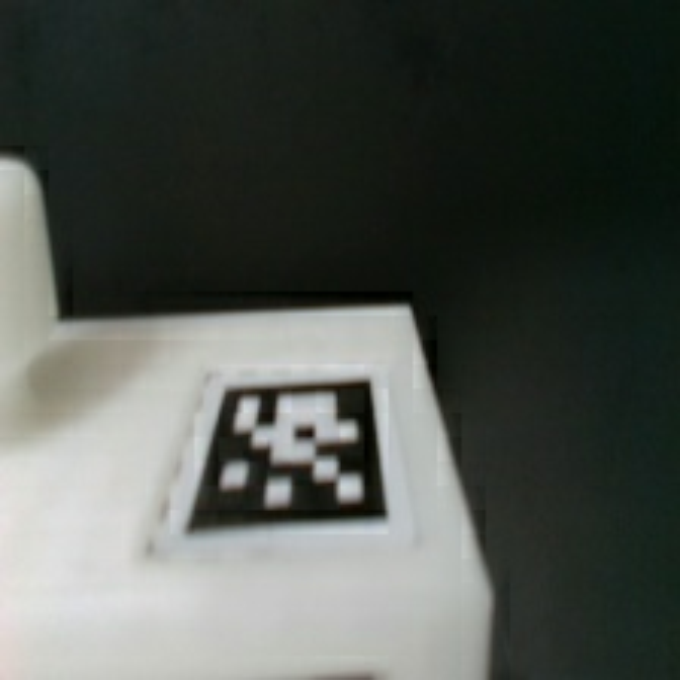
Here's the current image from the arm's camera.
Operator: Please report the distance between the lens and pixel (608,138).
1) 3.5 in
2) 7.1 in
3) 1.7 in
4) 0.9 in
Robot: 1
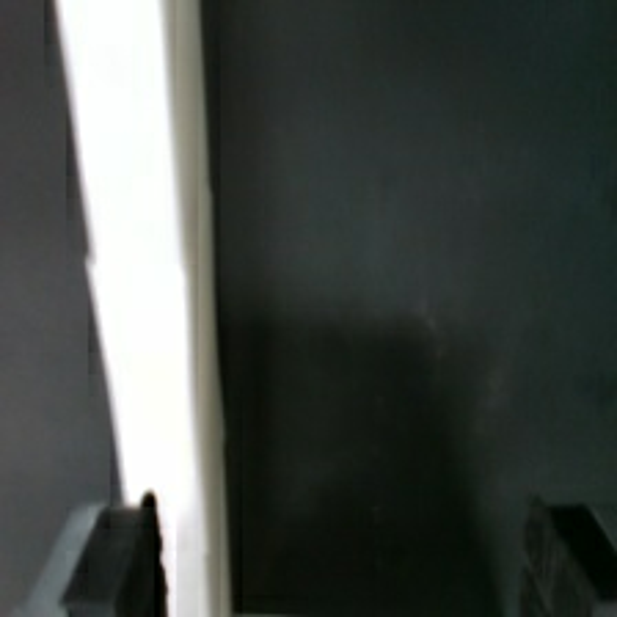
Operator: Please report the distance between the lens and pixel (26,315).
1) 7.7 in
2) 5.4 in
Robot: 2
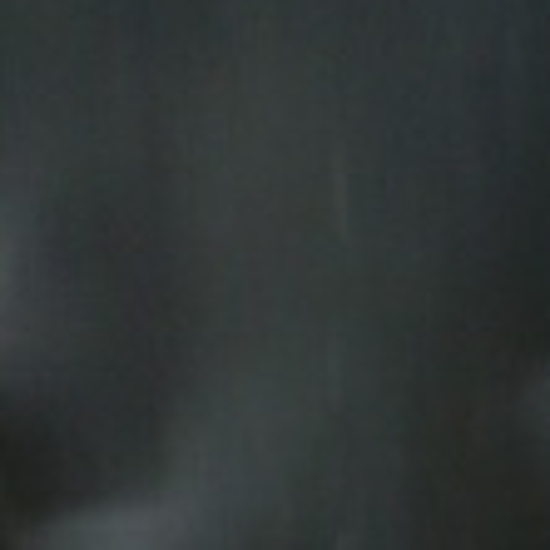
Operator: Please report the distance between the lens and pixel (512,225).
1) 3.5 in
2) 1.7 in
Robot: 1
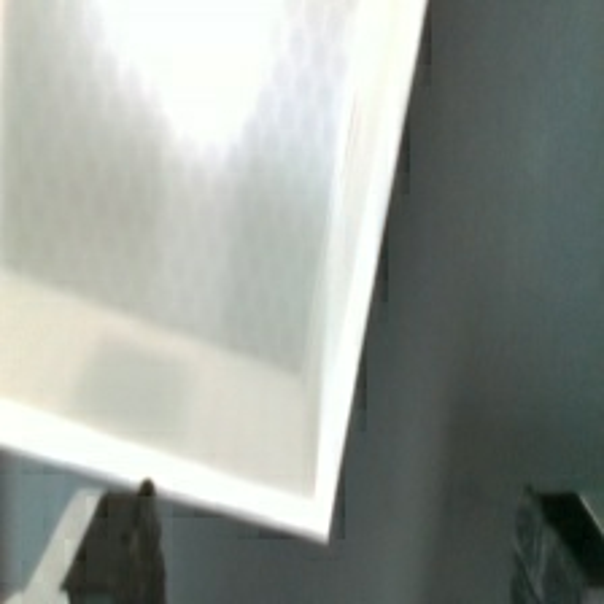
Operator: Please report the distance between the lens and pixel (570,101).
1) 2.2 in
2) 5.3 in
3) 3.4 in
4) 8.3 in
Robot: 2
